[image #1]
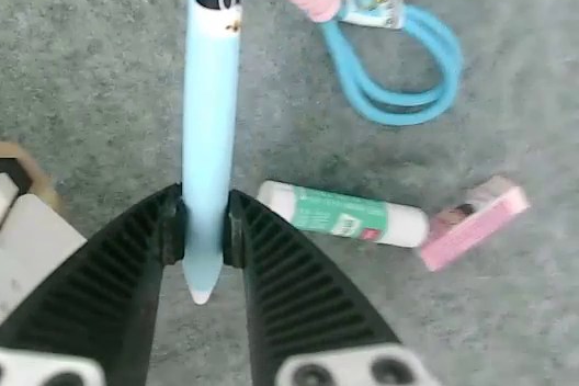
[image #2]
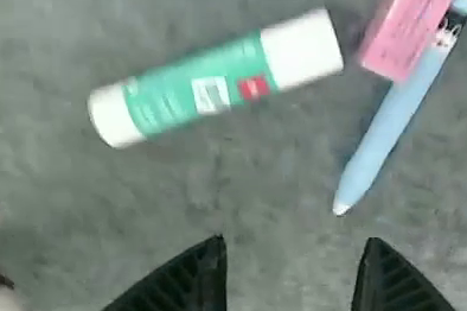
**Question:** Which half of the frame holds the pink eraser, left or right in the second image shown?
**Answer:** Right

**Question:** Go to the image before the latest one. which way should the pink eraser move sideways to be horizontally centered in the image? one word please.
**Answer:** Left

